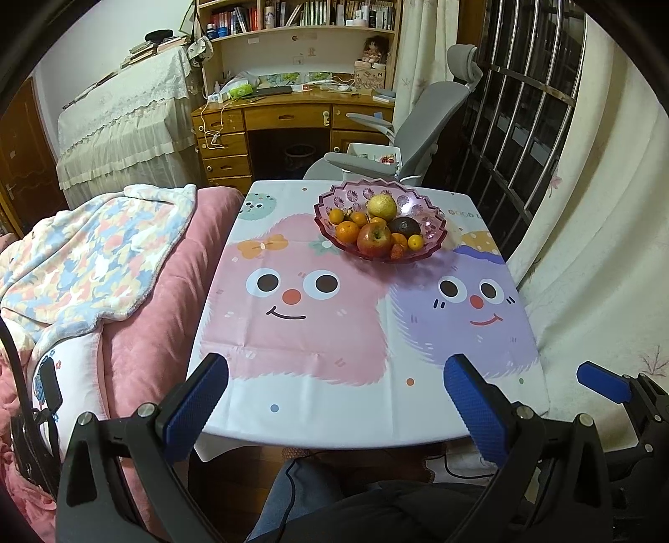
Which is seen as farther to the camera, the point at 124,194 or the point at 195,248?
the point at 124,194

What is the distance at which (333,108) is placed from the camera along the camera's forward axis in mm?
1142

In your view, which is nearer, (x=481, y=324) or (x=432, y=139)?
(x=481, y=324)

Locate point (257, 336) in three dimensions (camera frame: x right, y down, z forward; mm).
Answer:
(-127, 90, 415)

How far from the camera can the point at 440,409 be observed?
345mm

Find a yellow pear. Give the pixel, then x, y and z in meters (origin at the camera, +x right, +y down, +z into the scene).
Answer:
(381,206), at (0.102, -0.163, 0.523)

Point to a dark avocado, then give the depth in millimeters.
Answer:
(405, 225), 502 millimeters

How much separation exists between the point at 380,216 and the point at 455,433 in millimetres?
445

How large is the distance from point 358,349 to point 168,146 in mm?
1578

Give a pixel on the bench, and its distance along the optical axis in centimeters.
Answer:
[355,401], 35.6 centimeters

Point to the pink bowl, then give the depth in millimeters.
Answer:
(435,246), 454 millimeters

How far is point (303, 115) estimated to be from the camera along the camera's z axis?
117.8 centimetres

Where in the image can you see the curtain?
(593, 250)

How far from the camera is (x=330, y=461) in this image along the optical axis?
80.8 cm

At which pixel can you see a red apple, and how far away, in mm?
(374,239), 447 mm

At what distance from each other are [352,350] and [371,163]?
601 mm

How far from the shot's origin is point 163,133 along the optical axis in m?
1.078

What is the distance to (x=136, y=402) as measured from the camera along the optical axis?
427 millimetres

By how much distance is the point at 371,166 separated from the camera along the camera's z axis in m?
0.743

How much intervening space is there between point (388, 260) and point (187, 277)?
568 mm

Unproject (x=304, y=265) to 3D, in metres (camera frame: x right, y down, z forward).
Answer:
(-0.057, -0.037, 0.509)

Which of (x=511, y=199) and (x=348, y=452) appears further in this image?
(x=348, y=452)

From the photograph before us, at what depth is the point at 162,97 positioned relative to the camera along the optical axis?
97.7cm
